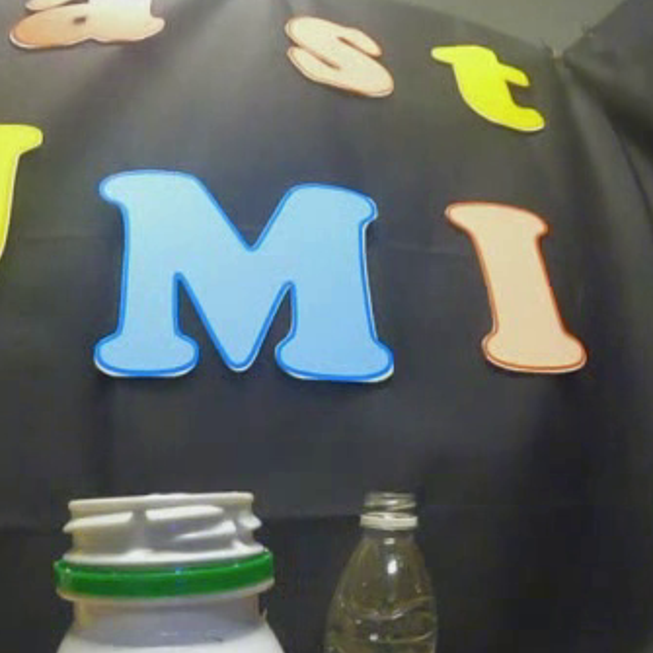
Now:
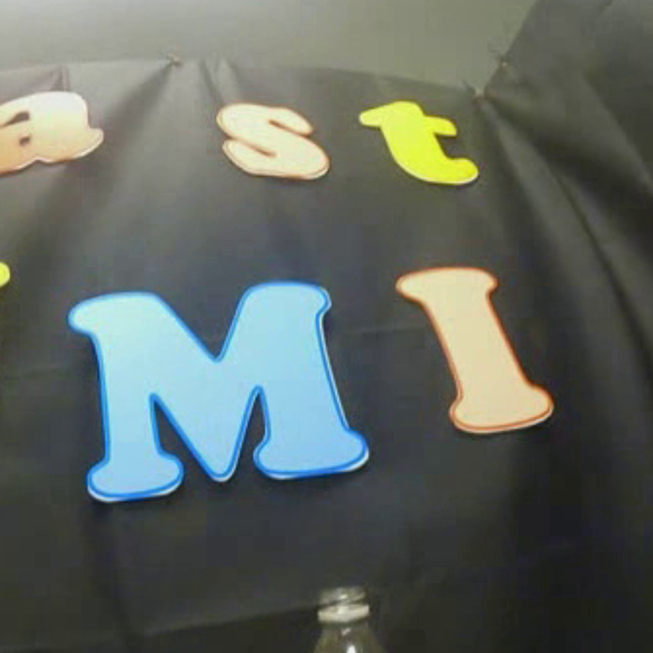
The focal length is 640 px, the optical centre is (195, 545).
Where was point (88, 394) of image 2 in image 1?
[109, 265]
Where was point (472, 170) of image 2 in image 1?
[539, 121]
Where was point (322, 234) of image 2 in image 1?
[377, 150]
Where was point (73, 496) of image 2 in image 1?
[77, 367]
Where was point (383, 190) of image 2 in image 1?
[445, 121]
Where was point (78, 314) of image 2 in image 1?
[111, 185]
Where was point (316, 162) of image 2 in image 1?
[381, 83]
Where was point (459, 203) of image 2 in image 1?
[520, 148]
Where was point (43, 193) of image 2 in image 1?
[91, 71]
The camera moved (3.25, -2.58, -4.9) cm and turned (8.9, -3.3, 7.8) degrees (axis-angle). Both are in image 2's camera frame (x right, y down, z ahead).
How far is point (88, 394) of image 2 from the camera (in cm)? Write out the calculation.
Match in image 1: (109, 265)
Lens distortion: too large to triangulate
Estimated depth ≈ 75.5 cm
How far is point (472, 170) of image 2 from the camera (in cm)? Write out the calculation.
Match in image 1: (539, 121)
Lens distortion: too large to triangulate
Estimated depth ≈ 86.3 cm
